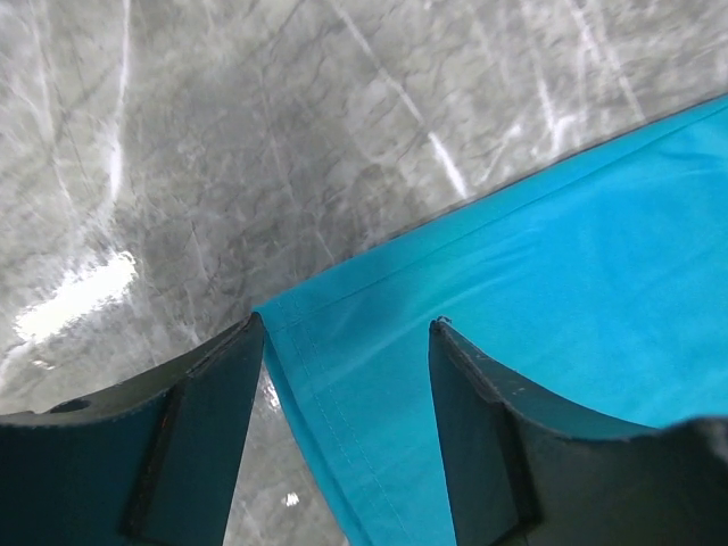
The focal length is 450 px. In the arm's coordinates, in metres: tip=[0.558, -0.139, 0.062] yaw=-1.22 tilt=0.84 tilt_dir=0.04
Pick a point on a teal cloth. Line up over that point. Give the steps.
Teal cloth: at (585, 273)
Going straight down, the gripper lands at: (317, 309)
Error right in the picture ≈ 0.143 m
Error up in the picture ≈ 0.013 m
Picture right, in the arm's axes = (cos(yaw), sin(yaw)) = (cos(-1.22), sin(-1.22)) = (0.344, -0.939)
Picture up, in the arm's axes = (-sin(yaw), cos(yaw)) = (0.939, 0.344)
Move = error right × picture right + error up × picture up = 0.143 × (0.344, -0.939) + 0.013 × (0.939, 0.344) = (0.061, -0.130) m
Goal = tip + move = (0.558, -0.139) + (0.061, -0.130) = (0.619, -0.269) m
Distance to move = √(0.061² + (-0.130)²) = 0.144 m
Lined up before moving (within 0.02 m)? 0.144 ≥ 0.02, so no
